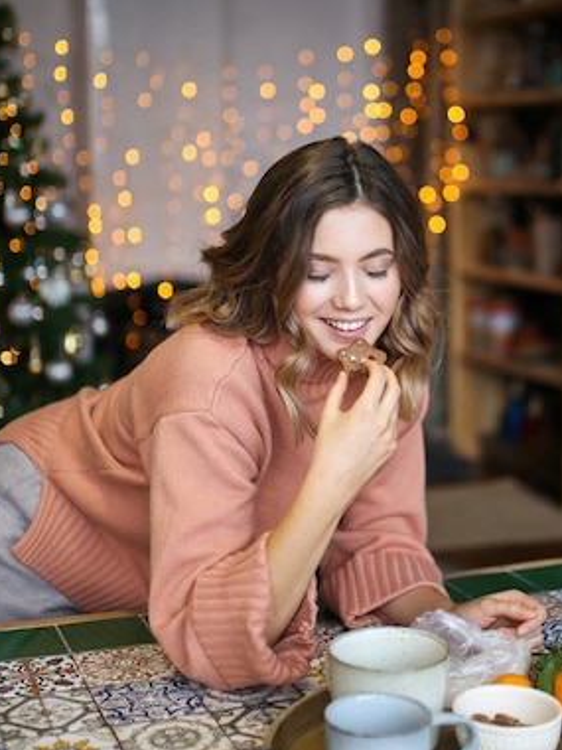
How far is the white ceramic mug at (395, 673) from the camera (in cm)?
120.2
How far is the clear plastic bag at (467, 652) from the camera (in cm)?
135.4
